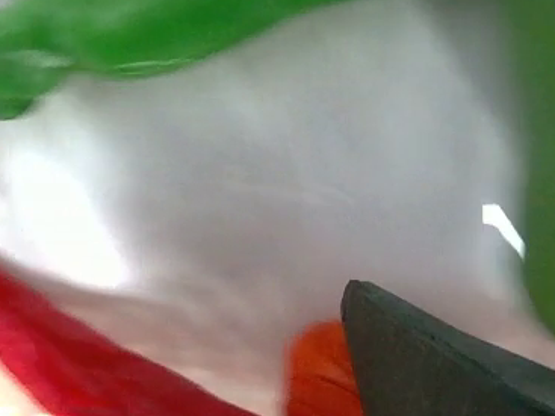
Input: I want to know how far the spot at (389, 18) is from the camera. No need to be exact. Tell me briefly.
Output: Roughly 14 centimeters.
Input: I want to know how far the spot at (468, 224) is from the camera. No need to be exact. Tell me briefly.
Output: Roughly 16 centimeters.
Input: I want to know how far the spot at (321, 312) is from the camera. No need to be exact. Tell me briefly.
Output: Roughly 17 centimeters.
